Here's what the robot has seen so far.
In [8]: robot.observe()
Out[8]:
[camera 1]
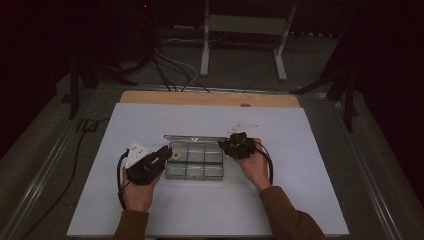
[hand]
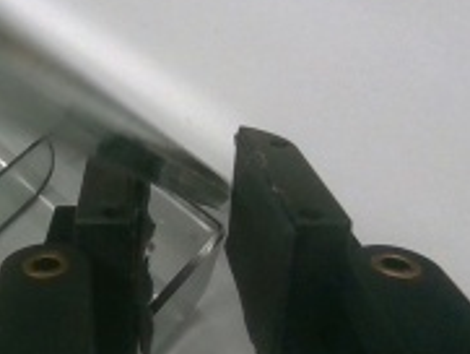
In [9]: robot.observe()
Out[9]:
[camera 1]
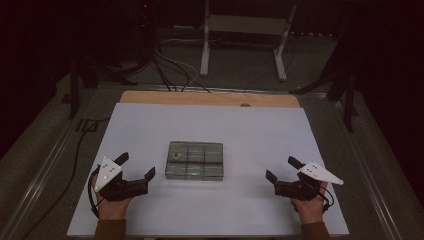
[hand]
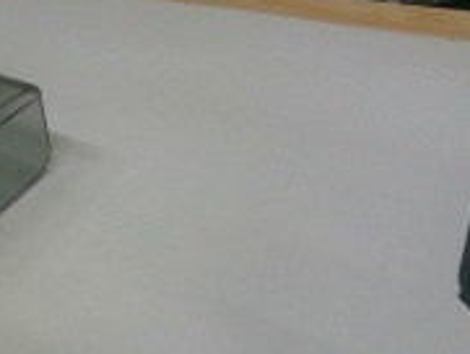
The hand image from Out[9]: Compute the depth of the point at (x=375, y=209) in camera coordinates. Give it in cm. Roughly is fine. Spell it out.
Twenty-eight centimetres

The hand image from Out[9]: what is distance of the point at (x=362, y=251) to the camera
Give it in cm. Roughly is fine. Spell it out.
Twenty-six centimetres

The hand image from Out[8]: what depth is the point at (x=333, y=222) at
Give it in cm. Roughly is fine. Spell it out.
Eight centimetres

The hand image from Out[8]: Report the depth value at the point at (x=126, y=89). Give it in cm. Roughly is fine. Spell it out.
Twenty centimetres

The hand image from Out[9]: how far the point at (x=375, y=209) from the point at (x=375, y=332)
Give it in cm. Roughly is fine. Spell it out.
Seven centimetres

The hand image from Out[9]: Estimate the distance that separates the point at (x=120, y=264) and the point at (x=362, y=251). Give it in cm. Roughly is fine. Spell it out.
Ten centimetres

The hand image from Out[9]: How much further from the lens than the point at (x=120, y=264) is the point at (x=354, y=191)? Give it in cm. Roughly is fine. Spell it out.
Four centimetres

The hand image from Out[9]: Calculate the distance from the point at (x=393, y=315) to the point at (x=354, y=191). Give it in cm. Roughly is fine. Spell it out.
Seven centimetres

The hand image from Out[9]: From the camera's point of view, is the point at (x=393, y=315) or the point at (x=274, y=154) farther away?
The point at (x=274, y=154)

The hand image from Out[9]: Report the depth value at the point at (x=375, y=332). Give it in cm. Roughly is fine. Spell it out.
Twenty-two centimetres

